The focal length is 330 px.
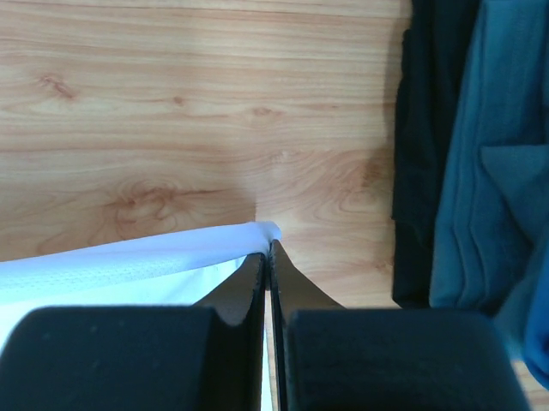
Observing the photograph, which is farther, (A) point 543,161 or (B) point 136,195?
(B) point 136,195

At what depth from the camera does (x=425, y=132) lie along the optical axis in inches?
6.89

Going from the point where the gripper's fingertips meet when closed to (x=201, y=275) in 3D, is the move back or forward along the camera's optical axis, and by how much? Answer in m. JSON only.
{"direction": "forward", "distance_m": 0.038}

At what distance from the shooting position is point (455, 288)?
0.530ft

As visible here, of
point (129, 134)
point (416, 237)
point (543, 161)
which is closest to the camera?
point (543, 161)

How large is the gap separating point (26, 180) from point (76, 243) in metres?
0.039

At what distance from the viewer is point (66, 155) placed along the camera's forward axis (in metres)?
0.166

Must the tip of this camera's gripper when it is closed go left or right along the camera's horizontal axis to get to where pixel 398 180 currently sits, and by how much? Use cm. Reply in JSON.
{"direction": "right", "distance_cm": 6.9}

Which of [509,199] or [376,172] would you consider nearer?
[509,199]

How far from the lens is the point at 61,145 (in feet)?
0.540

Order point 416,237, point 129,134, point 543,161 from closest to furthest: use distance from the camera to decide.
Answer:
point 543,161, point 129,134, point 416,237

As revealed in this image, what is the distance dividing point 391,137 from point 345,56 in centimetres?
5.5

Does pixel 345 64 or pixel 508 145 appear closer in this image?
pixel 508 145

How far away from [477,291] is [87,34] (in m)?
0.226

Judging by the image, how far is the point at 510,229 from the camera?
165 millimetres

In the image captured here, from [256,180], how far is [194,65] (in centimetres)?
6.9

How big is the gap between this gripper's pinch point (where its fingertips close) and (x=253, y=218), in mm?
44

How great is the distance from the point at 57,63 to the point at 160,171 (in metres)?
0.070

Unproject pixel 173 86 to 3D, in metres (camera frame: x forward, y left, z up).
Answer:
(0.172, 0.050, 0.061)

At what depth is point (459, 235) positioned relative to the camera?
0.550 feet

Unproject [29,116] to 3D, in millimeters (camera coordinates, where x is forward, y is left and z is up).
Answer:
(160, 118, 43)

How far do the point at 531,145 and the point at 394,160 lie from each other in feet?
0.213

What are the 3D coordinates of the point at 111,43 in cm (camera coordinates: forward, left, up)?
(16.3, 7.9, 8.0)

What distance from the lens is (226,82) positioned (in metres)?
0.177

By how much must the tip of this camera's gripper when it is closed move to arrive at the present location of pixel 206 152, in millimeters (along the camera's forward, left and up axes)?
(31, 34, 48)

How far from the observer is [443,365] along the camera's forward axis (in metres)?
0.029

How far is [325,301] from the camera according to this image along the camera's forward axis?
0.269 feet
